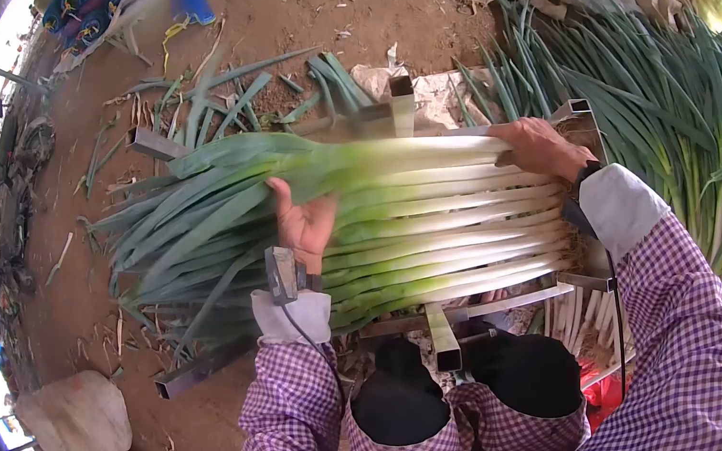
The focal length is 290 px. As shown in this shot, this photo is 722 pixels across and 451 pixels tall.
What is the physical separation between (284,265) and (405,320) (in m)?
0.257

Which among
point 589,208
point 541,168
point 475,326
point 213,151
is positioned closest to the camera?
point 589,208

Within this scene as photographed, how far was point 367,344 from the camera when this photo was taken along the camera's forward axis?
68.5cm

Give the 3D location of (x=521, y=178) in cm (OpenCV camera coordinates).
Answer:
(28.0, -8.2, 45.5)

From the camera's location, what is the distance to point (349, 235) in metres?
0.485

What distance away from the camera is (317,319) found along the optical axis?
35.9 centimetres

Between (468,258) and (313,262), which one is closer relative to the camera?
(313,262)

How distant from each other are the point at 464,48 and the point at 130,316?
1.496 metres

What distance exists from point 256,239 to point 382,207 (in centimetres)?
22.1

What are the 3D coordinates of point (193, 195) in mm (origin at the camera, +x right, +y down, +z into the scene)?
(-266, -45, 410)

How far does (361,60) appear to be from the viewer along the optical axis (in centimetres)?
75.7

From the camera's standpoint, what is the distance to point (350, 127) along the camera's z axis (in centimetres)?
75.9

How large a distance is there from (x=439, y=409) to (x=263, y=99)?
2.852 ft

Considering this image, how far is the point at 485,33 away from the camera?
2.345ft

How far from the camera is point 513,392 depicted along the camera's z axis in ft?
0.812

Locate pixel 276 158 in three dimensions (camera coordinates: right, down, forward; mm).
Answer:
(-117, -91, 388)

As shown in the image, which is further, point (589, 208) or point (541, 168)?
point (541, 168)

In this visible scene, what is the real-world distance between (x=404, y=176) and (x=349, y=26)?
647 millimetres

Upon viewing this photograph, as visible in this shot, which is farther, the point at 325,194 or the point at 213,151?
the point at 325,194

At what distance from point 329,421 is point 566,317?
0.634 metres

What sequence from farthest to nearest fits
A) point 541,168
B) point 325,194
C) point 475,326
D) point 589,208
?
1. point 475,326
2. point 325,194
3. point 541,168
4. point 589,208

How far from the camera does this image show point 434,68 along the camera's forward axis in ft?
2.371

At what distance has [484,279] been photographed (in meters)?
0.459
